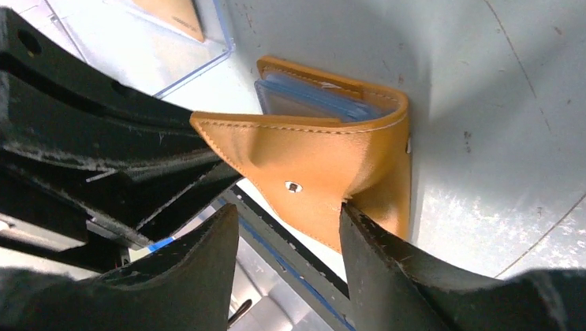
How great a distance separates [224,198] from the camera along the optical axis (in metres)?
0.368

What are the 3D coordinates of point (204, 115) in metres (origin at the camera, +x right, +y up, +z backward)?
(-0.032, 0.018, -0.124)

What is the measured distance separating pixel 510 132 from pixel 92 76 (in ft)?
0.434

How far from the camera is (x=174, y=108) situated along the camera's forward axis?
142mm

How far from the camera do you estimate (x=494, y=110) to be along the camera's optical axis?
0.087 meters

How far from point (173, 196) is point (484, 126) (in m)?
0.121

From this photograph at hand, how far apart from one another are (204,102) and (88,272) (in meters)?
0.150

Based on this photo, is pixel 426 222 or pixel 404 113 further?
pixel 426 222

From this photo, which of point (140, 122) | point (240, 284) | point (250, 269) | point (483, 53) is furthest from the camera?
point (240, 284)

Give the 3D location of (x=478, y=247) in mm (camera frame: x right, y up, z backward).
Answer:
(67, -30, -122)

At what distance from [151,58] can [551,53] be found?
11.13 inches

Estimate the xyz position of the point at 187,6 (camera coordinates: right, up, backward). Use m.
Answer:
(-0.053, 0.080, -0.171)

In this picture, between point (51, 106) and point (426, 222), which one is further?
point (426, 222)

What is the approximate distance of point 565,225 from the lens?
0.298 ft

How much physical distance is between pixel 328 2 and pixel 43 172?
0.326 feet

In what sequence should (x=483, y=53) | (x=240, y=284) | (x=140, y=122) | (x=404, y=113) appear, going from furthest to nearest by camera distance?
(x=240, y=284), (x=140, y=122), (x=404, y=113), (x=483, y=53)

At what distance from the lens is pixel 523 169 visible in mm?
91

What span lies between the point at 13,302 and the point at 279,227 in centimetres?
27.4

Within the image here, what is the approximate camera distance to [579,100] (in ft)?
0.234

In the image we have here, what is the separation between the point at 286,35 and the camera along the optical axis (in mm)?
132

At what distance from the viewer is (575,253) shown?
94 mm

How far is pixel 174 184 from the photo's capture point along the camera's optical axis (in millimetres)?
150

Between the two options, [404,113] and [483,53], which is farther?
[404,113]
